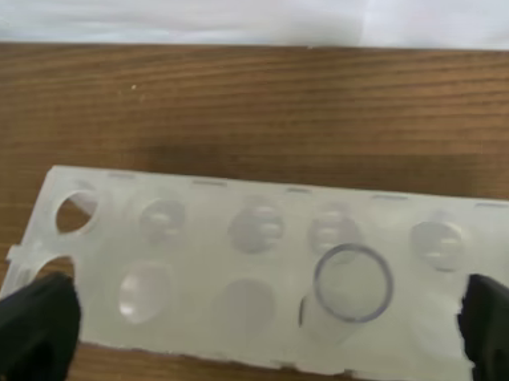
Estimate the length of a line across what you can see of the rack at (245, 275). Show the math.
True size ≈ 5.5 cm
Edges: (304, 369), (319, 187)
Size in the image = √((319 − 304)² + (369 − 187)²) = 183 px
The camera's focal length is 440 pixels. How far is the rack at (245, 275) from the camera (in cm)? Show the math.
Distance = focal length × true size / size in the image = 440 × 5.5 / 183 = 13.2 cm
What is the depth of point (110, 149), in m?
0.27
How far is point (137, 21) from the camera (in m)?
0.29
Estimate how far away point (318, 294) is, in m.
0.13
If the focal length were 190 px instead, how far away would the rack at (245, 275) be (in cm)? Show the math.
Distance = focal length × true size / size in the image = 190 × 5.5 / 183 = 5.7 cm
